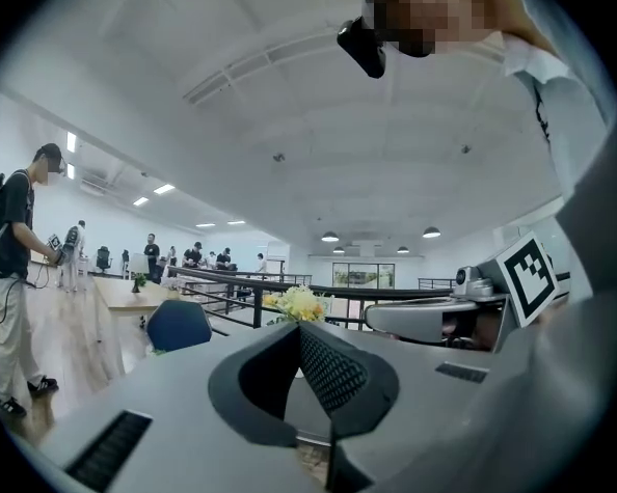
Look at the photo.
(1) How far off is the flowers at (299, 304) from the surface at (359, 131)?
A) 10.4 feet
B) 17.3 feet
Solution: A)
(2) Could you work out the distance between the surface at (324, 172) and the surface at (268, 117)?
A) 1.5 feet
B) 6.1 feet
C) 2.4 feet
D) 3.8 feet
Solution: B)
(3) Need depth of the flowers at (299, 304) from the camera.
A) 1.5 feet
B) 3.2 feet
C) 2.2 feet
D) 1.0 feet
Solution: A)
